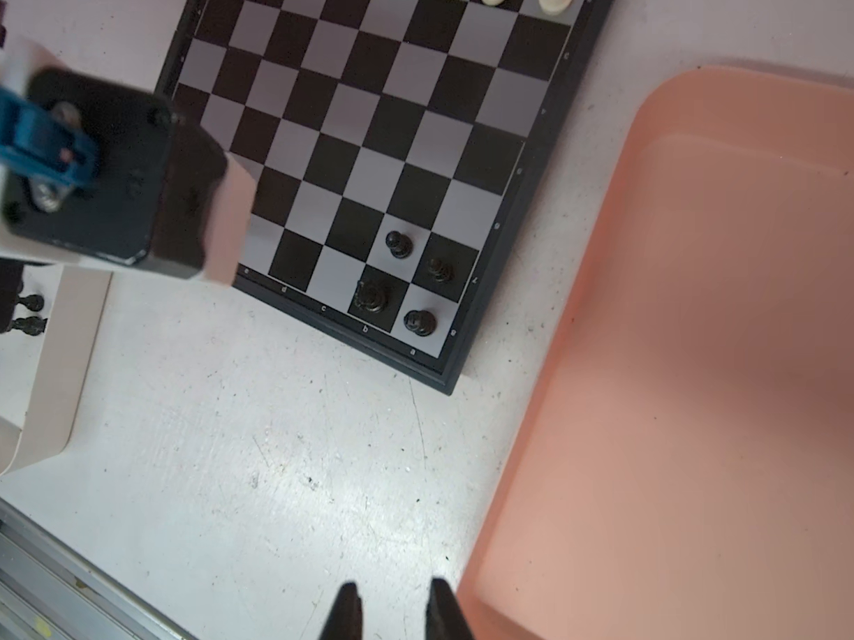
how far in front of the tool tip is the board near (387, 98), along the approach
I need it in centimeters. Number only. 22.3
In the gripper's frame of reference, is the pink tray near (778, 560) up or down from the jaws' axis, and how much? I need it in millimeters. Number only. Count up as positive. -88
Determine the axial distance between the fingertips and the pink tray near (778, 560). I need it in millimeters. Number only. 81
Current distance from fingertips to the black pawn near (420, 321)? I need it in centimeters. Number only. 15.2
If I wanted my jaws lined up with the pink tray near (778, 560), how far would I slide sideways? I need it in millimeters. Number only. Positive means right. 174
